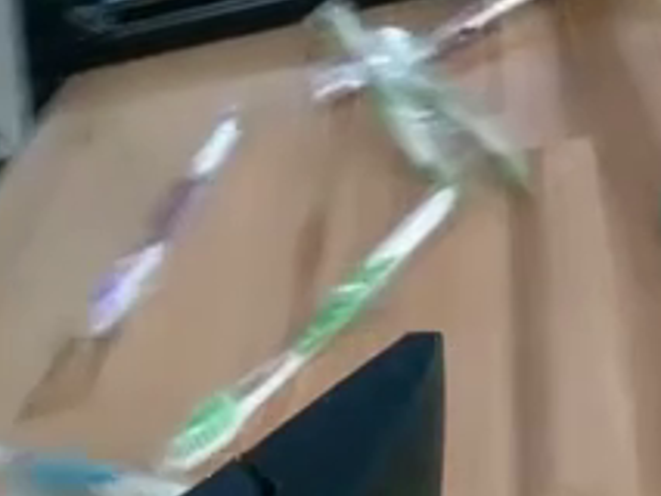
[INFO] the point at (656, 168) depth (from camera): 44.2 cm
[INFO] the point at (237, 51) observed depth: 69.4 cm
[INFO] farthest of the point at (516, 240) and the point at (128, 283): the point at (128, 283)
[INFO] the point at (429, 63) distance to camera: 58.5 cm
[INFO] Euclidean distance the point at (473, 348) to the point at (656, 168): 12.8 cm
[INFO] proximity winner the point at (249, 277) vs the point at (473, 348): the point at (473, 348)
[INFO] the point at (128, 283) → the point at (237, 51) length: 24.3 cm
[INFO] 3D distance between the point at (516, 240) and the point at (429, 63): 18.2 cm
